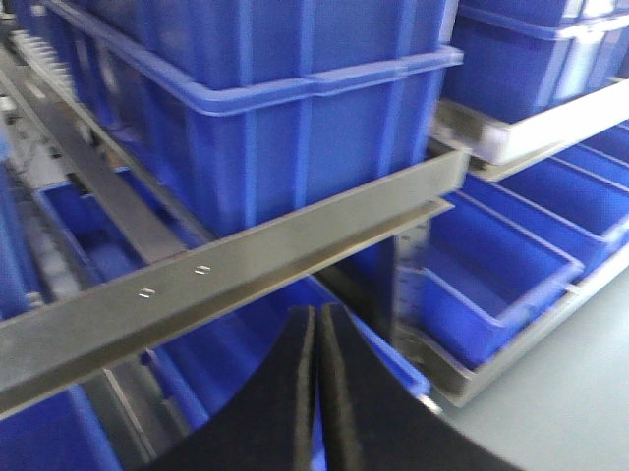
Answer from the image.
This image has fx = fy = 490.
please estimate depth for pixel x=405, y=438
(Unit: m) 0.07 metres
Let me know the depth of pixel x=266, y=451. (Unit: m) 0.06 metres
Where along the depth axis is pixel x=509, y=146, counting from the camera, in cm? 82 centimetres
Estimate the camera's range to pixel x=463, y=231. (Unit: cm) 138 centimetres
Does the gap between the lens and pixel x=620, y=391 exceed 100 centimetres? yes
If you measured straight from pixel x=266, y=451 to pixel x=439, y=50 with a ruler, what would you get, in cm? 62 centimetres
